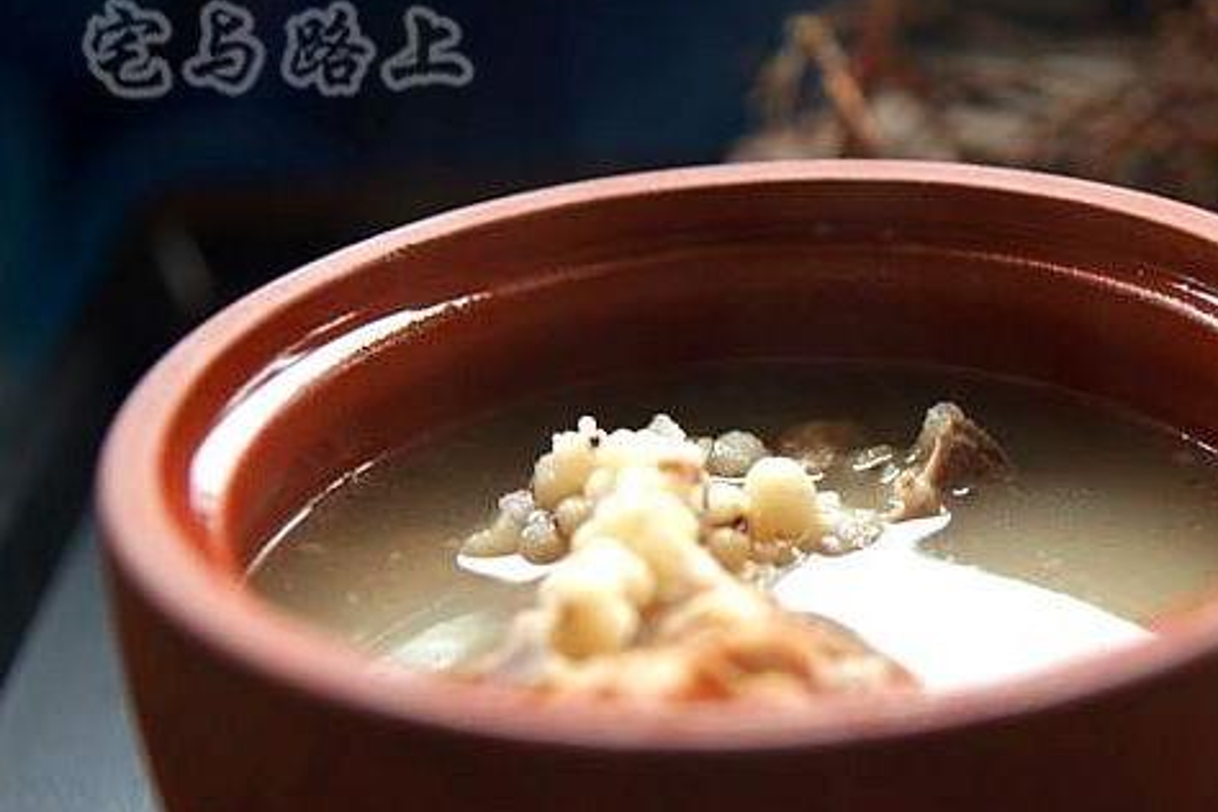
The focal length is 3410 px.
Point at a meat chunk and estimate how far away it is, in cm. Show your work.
Pixel: (946, 463)
Edge pixels: (890, 515), (980, 427)
Size in pixels = sqrt((980 - 890)^2 + (515 - 427)^2) = 126 px
Real size: about 1.5 cm
Distance = focal length * real size / size in pixels = 3410 * 1.5 / 126 = 40.6 cm
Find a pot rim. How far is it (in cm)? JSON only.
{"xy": [818, 725], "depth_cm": 31.7}
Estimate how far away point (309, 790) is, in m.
0.33
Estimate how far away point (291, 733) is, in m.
0.33
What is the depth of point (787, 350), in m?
0.43
